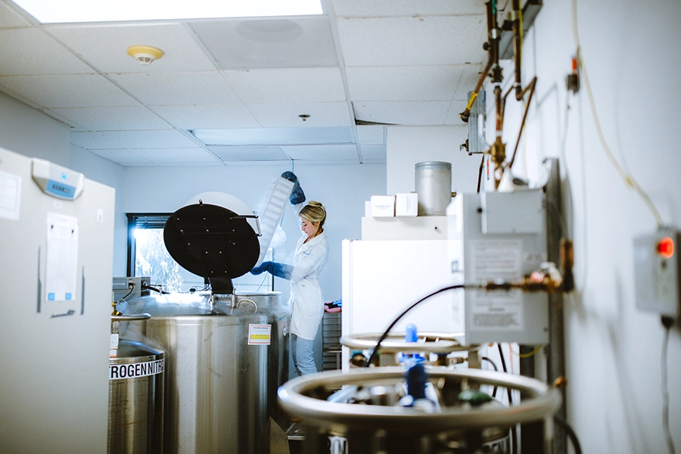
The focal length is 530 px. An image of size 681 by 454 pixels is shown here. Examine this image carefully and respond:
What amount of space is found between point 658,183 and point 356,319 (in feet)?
5.48

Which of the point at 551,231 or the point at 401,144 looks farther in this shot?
the point at 401,144

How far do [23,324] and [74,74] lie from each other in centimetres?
164

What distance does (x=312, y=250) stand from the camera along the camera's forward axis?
13.2 feet

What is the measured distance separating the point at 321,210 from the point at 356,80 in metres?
1.49

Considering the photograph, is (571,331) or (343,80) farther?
(343,80)

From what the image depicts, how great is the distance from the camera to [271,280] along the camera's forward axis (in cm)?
473

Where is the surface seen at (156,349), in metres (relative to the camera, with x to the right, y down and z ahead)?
(-0.97, 0.64, 2.76)

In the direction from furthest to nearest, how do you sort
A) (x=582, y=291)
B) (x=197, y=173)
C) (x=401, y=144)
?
(x=197, y=173)
(x=401, y=144)
(x=582, y=291)

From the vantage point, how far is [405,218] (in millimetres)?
2662

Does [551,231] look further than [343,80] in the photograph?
No

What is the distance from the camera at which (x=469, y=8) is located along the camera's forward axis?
6.63 feet

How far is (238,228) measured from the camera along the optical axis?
299 centimetres

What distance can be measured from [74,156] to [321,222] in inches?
80.1

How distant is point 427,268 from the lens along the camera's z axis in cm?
247

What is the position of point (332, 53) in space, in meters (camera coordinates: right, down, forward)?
(-0.04, -0.81, 2.45)

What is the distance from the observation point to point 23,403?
1562 mm

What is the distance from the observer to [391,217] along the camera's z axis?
8.76 feet

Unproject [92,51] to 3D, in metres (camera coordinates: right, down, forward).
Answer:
(-1.14, -0.81, 2.42)

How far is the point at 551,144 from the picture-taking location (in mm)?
1616

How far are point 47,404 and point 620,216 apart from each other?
67.7 inches

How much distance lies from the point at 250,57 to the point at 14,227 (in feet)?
4.47

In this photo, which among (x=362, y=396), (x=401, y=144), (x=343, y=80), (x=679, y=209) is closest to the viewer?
(x=679, y=209)
